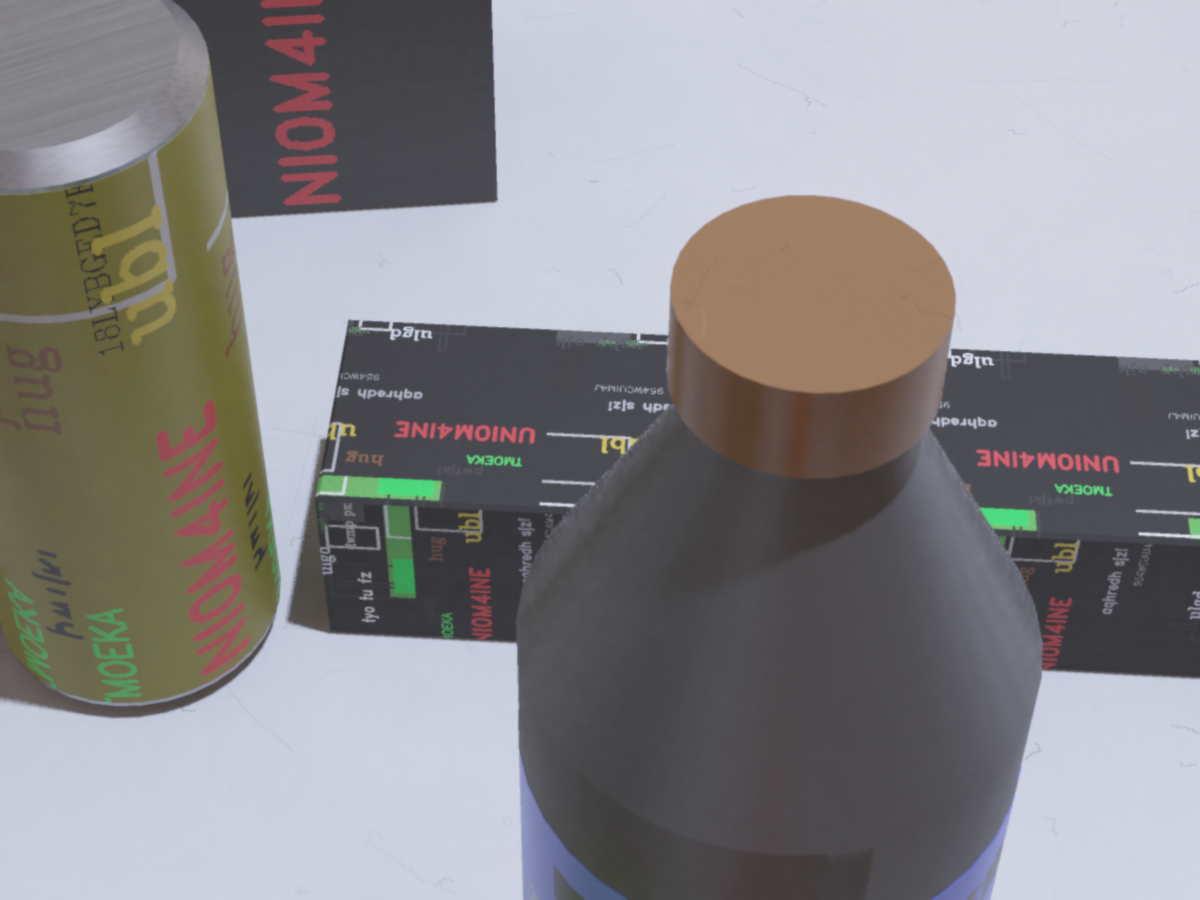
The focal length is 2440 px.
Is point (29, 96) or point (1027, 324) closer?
point (29, 96)

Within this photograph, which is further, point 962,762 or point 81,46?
point 81,46

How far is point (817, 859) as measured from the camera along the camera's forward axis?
27.8 centimetres

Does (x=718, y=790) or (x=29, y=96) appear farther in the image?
(x=29, y=96)

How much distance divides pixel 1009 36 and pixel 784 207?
0.34m

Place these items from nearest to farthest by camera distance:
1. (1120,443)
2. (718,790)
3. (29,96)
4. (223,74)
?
(718,790), (29,96), (1120,443), (223,74)

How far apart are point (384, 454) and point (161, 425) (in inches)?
2.17

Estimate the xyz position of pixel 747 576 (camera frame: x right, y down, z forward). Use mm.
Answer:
(16, 14, 266)

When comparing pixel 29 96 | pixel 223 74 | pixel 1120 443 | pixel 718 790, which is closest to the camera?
pixel 718 790

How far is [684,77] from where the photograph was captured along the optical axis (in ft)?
1.90

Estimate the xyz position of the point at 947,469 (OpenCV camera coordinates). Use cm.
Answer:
(4.0, 0.2, 27.8)

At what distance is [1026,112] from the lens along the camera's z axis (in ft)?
1.88

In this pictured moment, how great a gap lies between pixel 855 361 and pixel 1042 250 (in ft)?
0.99

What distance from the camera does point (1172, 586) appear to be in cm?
44.0

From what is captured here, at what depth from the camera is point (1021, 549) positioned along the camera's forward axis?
1.428 ft

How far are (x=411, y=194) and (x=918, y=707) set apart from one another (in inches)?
11.54

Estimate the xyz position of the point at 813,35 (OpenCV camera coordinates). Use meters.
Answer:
(0.052, -0.100, 0.590)

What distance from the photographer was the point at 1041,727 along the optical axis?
1.483 feet

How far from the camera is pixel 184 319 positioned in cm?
38.9

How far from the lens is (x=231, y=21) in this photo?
19.86 inches

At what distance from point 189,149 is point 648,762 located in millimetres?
140

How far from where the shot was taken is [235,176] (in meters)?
0.54

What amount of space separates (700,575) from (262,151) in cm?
28.6
